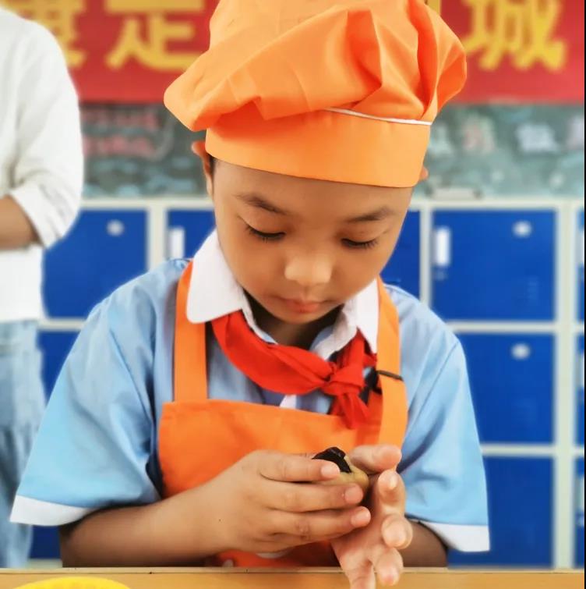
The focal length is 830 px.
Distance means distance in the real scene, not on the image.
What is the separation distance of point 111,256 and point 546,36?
126 cm

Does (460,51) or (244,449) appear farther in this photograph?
(244,449)

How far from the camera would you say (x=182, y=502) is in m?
0.77

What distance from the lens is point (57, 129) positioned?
4.25ft

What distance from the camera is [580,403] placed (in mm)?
2295

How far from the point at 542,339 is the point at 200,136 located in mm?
1132

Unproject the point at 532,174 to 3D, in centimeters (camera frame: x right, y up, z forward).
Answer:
(73, 37, 253)

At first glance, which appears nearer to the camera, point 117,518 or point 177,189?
point 117,518

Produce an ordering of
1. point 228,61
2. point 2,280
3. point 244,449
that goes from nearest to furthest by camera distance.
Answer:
point 228,61
point 244,449
point 2,280

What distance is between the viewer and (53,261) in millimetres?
2225

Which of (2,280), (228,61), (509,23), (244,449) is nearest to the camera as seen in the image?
(228,61)

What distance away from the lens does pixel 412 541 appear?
2.72ft

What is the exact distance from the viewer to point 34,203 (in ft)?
4.13

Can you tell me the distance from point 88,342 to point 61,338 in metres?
1.51

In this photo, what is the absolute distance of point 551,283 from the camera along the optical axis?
89.0 inches

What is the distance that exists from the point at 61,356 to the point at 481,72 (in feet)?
4.48

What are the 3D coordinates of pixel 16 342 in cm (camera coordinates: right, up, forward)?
(-47, -8, 140)

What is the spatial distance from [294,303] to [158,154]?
6.09 ft

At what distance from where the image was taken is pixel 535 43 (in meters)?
2.15

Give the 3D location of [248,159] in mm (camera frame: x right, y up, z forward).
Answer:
(-36, 108, 665)

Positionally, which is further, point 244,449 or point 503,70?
point 503,70

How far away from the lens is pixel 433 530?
2.81 ft

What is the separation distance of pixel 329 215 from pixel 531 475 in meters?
1.87
